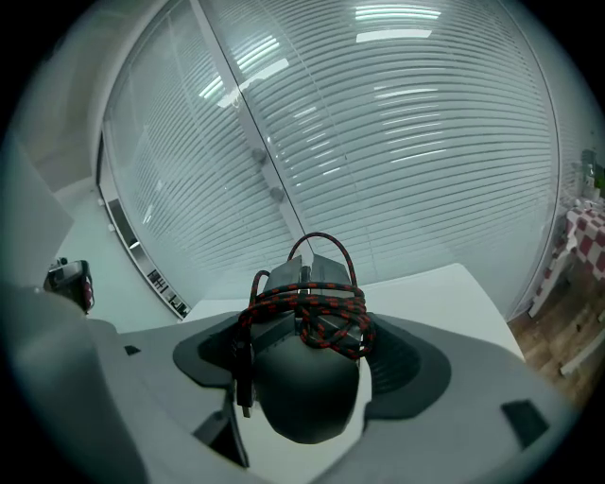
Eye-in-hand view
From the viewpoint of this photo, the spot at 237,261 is 21.6 inches away.
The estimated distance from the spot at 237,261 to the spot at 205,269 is 9.6 inches.
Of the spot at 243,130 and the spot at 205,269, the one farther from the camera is the spot at 205,269.
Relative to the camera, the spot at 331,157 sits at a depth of 13.0 inches.
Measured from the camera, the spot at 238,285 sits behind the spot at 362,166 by 11.4 inches.
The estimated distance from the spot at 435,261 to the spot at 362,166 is 16.4 inches.
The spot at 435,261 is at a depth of 15.6 inches.
